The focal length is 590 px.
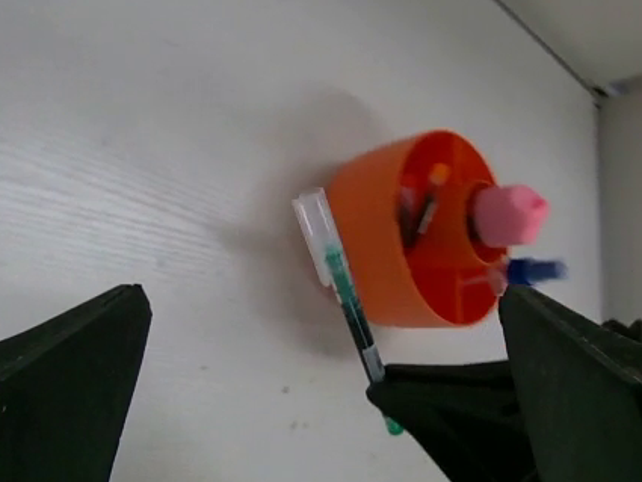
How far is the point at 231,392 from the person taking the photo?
397 mm

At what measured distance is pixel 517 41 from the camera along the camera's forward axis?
0.75 metres

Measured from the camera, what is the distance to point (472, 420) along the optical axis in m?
0.26

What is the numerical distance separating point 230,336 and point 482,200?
0.20 meters

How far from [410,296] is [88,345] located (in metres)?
0.30

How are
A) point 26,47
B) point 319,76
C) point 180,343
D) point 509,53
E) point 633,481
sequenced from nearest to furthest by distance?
point 633,481, point 26,47, point 180,343, point 319,76, point 509,53

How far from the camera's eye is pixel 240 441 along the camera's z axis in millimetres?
397

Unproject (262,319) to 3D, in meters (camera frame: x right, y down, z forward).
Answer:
(-0.041, 0.055, 0.421)

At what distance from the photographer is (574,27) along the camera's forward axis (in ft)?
2.62

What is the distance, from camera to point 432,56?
61.1 centimetres

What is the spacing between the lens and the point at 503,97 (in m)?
0.71

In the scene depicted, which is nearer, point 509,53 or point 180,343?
point 180,343

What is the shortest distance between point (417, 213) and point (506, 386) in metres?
0.17

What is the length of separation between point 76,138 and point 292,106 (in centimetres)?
17.5

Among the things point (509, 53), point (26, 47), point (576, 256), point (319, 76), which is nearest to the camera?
point (26, 47)

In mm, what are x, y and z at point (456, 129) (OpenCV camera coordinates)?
(146, -120, 626)

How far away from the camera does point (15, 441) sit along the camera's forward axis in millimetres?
94

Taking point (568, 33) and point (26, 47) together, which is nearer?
point (26, 47)

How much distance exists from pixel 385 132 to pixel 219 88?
179 millimetres

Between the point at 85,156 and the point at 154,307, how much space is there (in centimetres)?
9.9

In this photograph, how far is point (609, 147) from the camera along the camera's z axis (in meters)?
0.96

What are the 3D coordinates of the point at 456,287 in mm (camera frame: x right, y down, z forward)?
(100, 34, 431)

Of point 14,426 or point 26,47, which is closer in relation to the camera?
point 14,426
